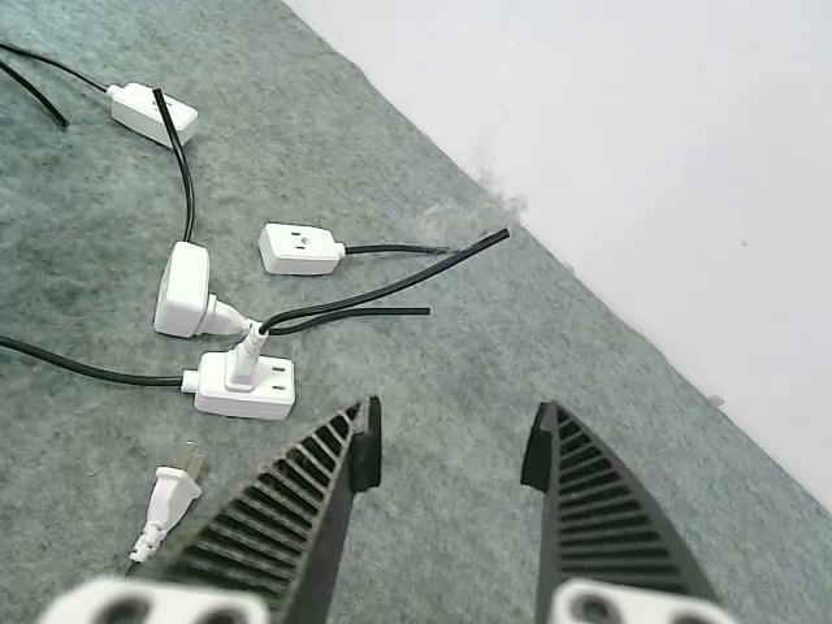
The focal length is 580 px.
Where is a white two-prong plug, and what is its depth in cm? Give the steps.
Position in the image: (238, 382)
Edges: (216, 353), (273, 419)
Size in pixels = √((273 - 216)² + (419 - 353)²) = 87 px
Actual size ≈ 4.6 cm
Distance = focal length · actual size / size in pixels = 580 · 4.6 / 87 = 30.7 cm
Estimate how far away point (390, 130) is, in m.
0.58
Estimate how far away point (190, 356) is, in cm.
32.2
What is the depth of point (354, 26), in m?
0.61
